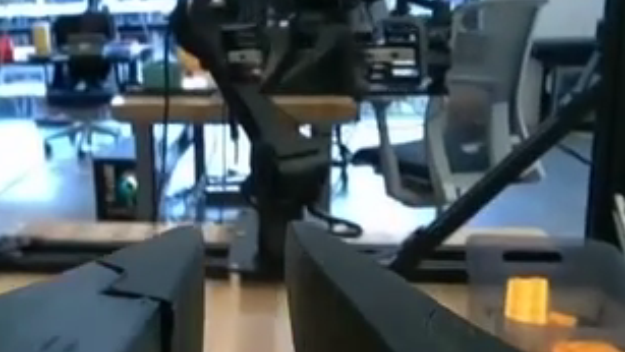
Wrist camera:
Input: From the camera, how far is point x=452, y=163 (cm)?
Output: That's 243.7 centimetres.
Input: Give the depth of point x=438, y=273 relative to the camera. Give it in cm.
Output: 82.1 centimetres, roughly.
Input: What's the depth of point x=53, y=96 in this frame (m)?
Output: The depth is 3.661 metres.
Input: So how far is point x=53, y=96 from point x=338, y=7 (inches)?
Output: It comes to 134.7 inches.
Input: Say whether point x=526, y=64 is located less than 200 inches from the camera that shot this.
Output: Yes.
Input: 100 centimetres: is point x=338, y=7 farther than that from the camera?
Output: No.
